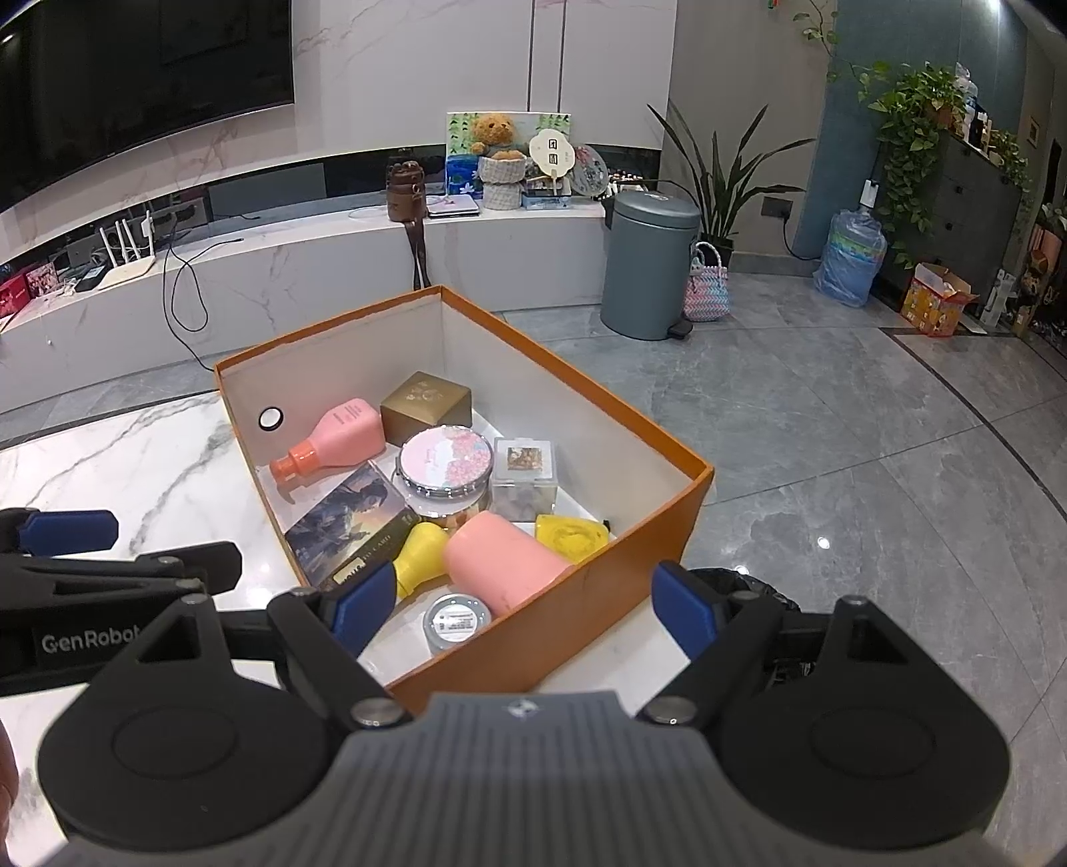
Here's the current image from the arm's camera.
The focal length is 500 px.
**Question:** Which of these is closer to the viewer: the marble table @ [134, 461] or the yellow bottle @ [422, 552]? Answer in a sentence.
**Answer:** That would be the yellow bottle.

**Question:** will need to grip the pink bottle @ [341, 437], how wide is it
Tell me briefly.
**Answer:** Just about 4.2 centimeters.

